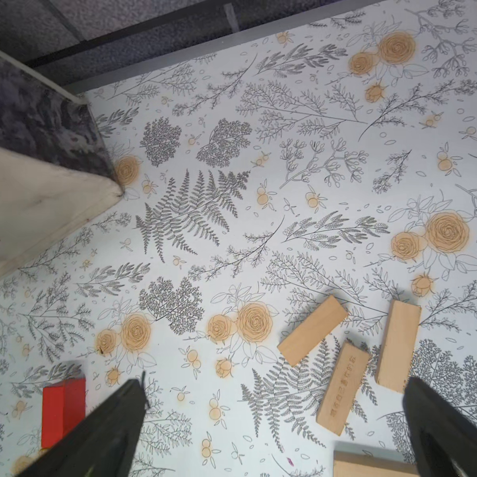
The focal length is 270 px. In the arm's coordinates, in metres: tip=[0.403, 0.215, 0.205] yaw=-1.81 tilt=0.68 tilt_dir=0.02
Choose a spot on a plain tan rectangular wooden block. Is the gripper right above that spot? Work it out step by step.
Plain tan rectangular wooden block: pixel (328, 315)
Where the gripper would land: (308, 330)
Offset right in the picture ≈ 0.020 m
Offset up in the picture ≈ 0.014 m
Picture right, in the arm's axes = (cos(yaw), sin(yaw)) = (cos(-1.81), sin(-1.81)) = (-0.237, -0.972)
Picture up, in the arm's axes = (-sin(yaw), cos(yaw)) = (0.972, -0.237)
Move = offset right × picture right + offset up × picture up = 0.020 × (-0.237, -0.972) + 0.014 × (0.972, -0.237) = (0.009, -0.023) m
New position = tip + move = (0.403, 0.215) + (0.009, -0.023) = (0.412, 0.192) m
Distance to move = √(0.009² + (-0.023)²) = 0.025 m
Lined up (within 0.02 m)? 0.025 ≥ 0.02, so no
